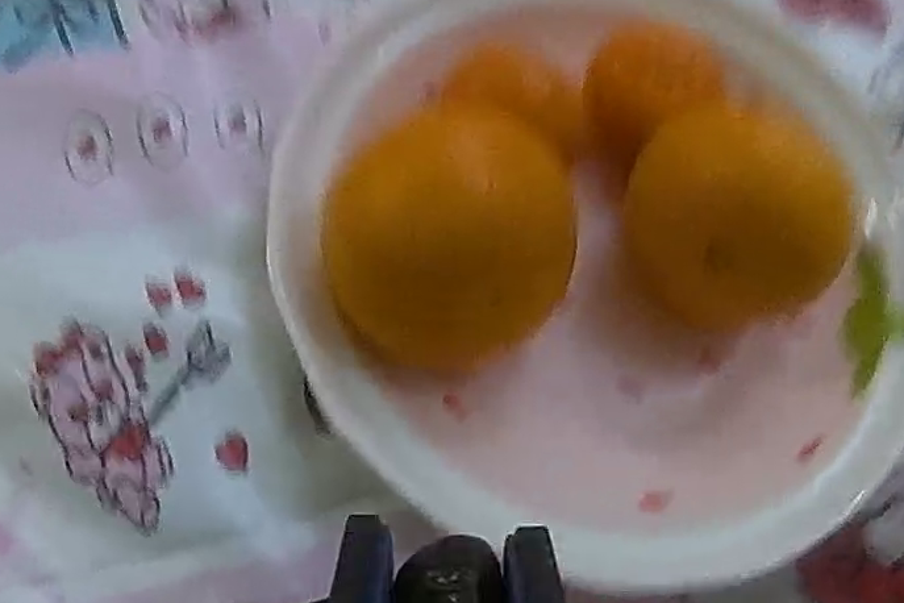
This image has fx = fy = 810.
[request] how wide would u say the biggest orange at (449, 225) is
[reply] Something like 0.065 metres.
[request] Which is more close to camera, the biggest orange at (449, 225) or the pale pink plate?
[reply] That would be the biggest orange.
